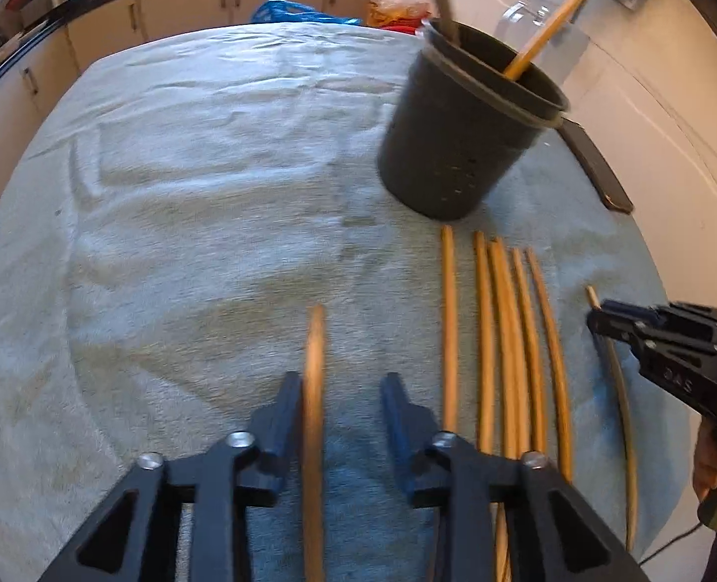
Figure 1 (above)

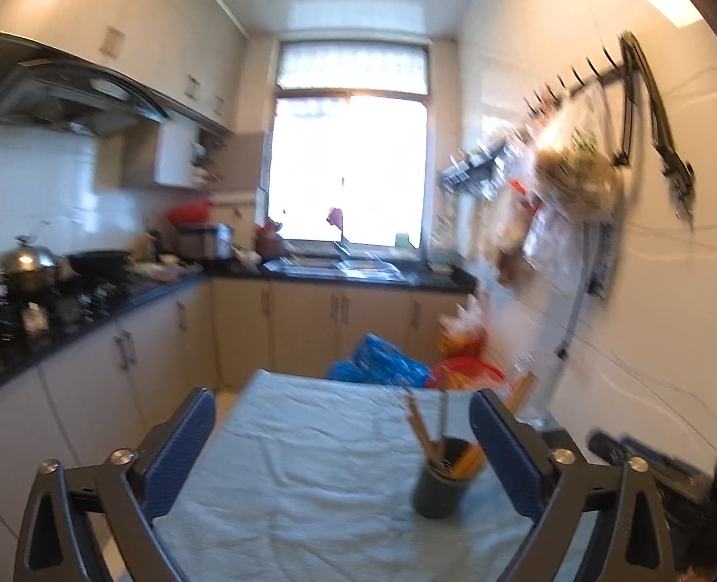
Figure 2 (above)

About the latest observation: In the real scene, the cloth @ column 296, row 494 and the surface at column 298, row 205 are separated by 198 cm, point to point.
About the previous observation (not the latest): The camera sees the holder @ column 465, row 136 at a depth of 12 cm.
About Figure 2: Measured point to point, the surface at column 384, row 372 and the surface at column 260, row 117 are 190 cm apart.
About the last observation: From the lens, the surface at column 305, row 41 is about 181 cm away.
